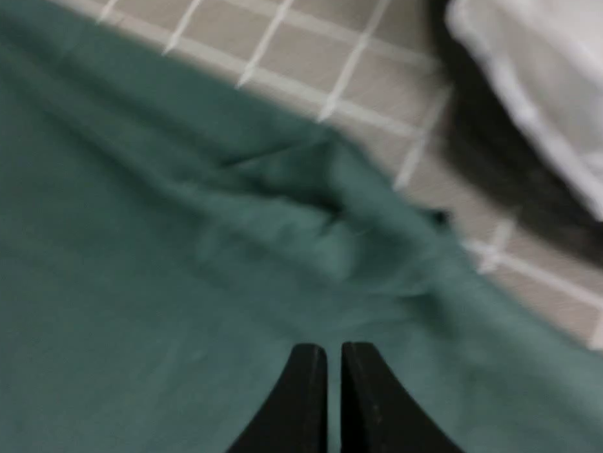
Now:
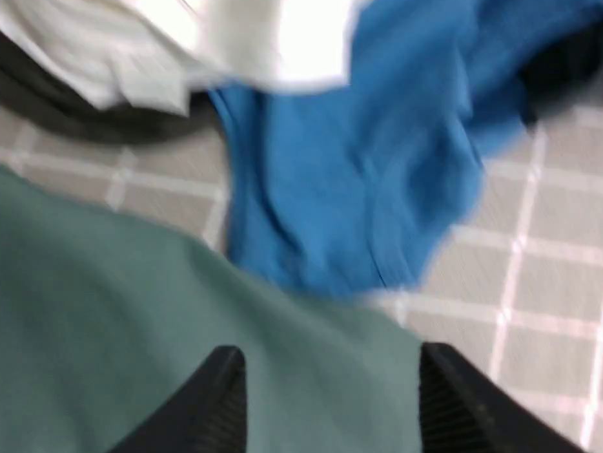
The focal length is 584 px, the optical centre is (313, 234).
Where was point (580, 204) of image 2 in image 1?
out of view
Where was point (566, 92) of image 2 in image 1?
out of view
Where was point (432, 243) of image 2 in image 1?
out of view
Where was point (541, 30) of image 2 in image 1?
out of view
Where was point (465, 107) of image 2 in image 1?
out of view
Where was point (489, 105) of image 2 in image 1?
out of view
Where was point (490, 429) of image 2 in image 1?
on the gripper
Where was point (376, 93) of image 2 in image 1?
out of view
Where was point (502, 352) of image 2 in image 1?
out of view
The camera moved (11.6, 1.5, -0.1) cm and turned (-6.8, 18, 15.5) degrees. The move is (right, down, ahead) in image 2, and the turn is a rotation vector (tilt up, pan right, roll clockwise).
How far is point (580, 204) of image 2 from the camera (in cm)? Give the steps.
Match in image 1: out of view, so can't triangulate
Depth ≈ 28.5 cm
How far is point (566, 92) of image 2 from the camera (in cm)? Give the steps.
Match in image 1: out of view, so can't triangulate
Depth ≈ 26.0 cm
